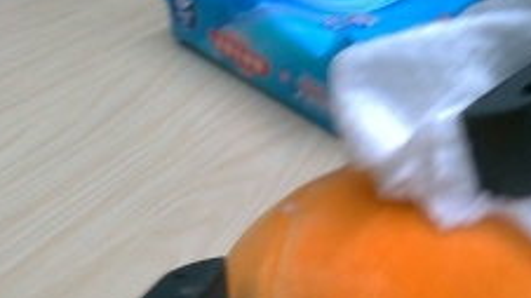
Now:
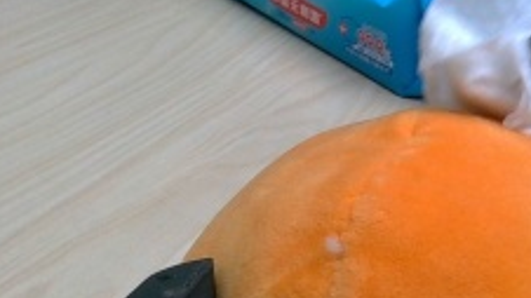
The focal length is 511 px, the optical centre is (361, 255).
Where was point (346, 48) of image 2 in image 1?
[291, 94]
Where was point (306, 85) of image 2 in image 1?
[251, 136]
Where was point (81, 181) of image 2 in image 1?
[11, 258]
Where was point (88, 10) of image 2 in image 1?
[35, 66]
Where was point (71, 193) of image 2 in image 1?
[0, 272]
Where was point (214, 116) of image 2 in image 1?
[154, 176]
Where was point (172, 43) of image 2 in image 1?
[118, 97]
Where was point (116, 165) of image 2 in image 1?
[49, 237]
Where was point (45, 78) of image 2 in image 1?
out of view
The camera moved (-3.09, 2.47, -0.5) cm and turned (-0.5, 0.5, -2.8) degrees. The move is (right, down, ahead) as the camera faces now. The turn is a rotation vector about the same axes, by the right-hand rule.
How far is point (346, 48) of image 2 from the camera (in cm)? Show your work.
In image 1: (291, 94)
Lens distortion: small
Corrected for the turn = (291, 94) rotated by (0.5, -0.5, 2.8) degrees = (294, 86)
Parallax in x = 294 − 346 = -52 px
Pixels from centre = 294 − 361 = -67 px
Depth = (focal length × move right − pixels from centre × move ahead) ÷ parallax = (511 × (-3.09) − (-67) × (-0.5)) ÷ (-52) = (-1578.99 − 33.5) ÷ (-52) = -1612.49 ÷ (-52) = 31.0 cm
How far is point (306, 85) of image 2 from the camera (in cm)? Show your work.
In image 1: (251, 136)
Lens distortion: small
Corrected for the turn = (251, 136) rotated by (0.5, -0.5, 2.8) degrees = (252, 126)
Parallax in x = 252 − 306 = -54 px
Pixels from centre = 252 − 361 = -109 px
Depth = (focal length × move right − pixels from centre × move ahead) ÷ parallax = (511 × (-3.09) − (-109) × (-0.5)) ÷ (-54) = (-1578.99 − 54.5) ÷ (-54) = -1633.49 ÷ (-54) = 30.2 cm
